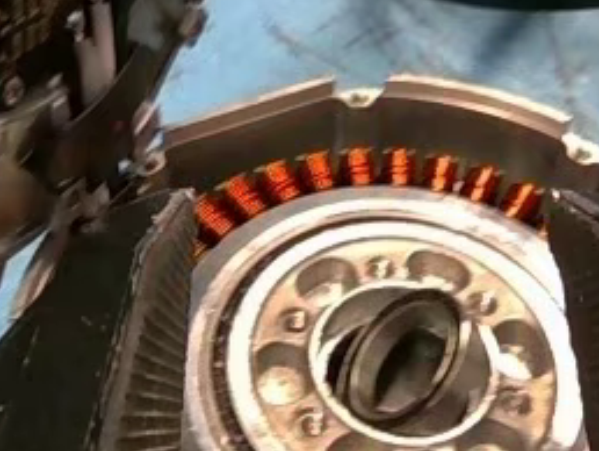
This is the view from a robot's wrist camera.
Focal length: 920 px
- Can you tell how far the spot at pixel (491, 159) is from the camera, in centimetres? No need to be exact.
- 14 cm
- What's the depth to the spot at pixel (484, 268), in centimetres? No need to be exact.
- 12 cm
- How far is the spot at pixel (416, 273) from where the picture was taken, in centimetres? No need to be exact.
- 12 cm
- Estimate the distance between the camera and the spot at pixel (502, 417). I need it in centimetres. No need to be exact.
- 11 cm
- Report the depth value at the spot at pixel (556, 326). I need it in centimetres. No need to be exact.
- 12 cm
